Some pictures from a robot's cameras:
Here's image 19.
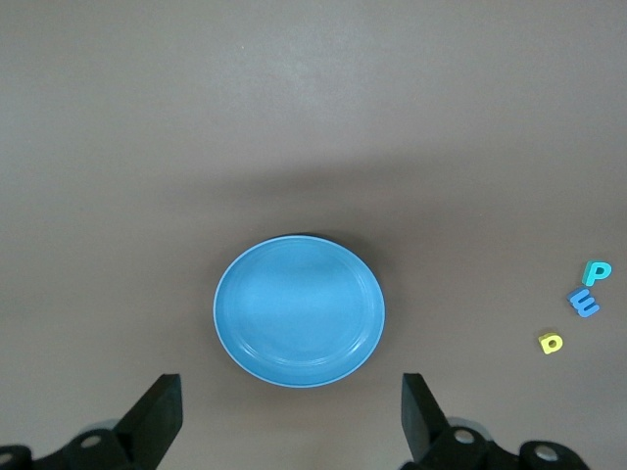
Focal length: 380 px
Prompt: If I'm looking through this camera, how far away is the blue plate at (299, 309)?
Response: 45.7cm

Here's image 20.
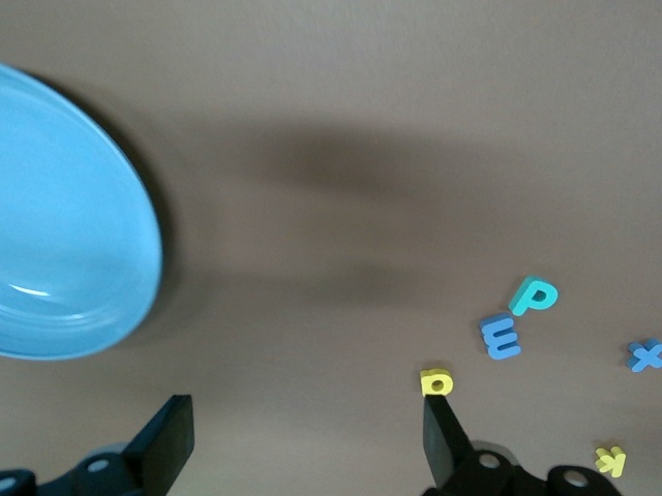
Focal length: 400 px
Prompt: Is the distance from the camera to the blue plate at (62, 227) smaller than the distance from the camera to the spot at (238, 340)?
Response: yes

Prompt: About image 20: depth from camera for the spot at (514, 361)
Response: 31.9cm

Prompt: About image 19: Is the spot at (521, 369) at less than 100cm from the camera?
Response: yes

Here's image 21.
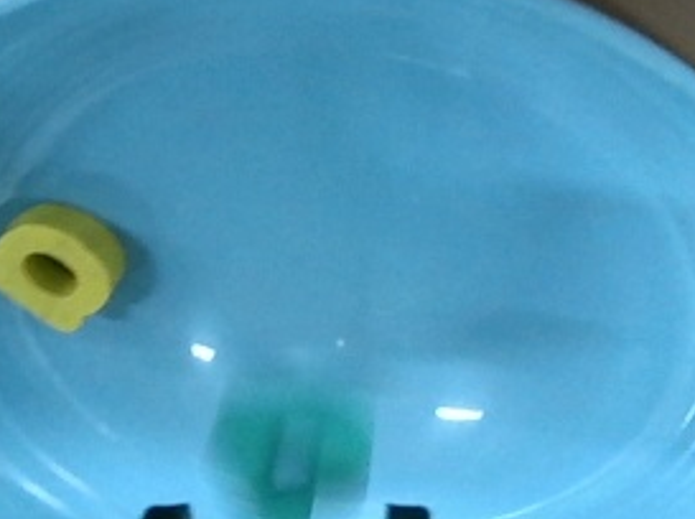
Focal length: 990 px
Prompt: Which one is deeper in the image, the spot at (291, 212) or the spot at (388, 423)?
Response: the spot at (388, 423)

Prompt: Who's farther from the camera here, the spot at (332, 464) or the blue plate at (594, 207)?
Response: the spot at (332, 464)

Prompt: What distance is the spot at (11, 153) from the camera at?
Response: 18.0cm

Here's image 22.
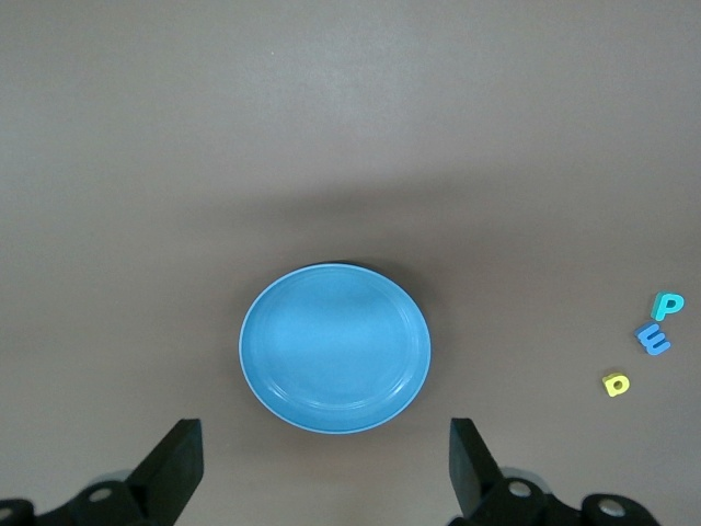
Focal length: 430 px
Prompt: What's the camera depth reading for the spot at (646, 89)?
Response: 38.5cm

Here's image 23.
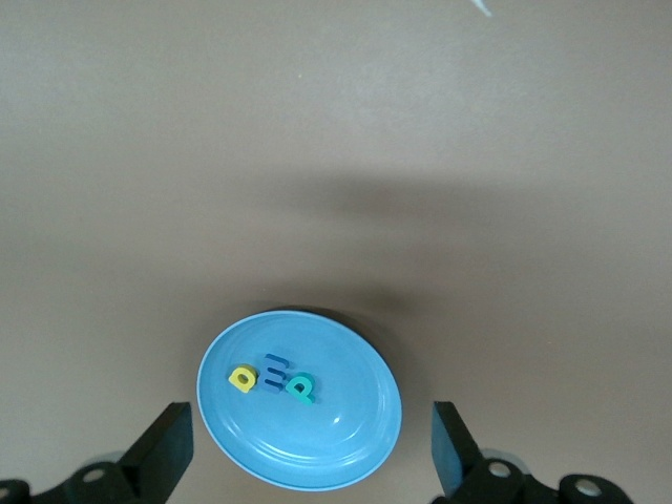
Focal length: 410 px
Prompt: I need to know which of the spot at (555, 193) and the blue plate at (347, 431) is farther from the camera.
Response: the blue plate at (347, 431)

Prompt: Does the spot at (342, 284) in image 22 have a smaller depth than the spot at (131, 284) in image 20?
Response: no

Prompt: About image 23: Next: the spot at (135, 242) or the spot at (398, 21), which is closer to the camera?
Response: the spot at (398, 21)

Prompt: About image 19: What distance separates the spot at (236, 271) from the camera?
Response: 43.3cm

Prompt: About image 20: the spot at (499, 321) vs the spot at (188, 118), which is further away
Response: the spot at (499, 321)

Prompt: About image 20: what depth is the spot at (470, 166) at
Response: 25.4cm

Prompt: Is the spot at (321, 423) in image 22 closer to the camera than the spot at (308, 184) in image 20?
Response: no

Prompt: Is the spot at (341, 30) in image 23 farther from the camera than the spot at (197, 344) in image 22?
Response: no

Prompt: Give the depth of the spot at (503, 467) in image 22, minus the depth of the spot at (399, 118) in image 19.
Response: 11.4cm

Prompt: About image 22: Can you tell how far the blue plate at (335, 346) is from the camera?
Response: 45.7cm

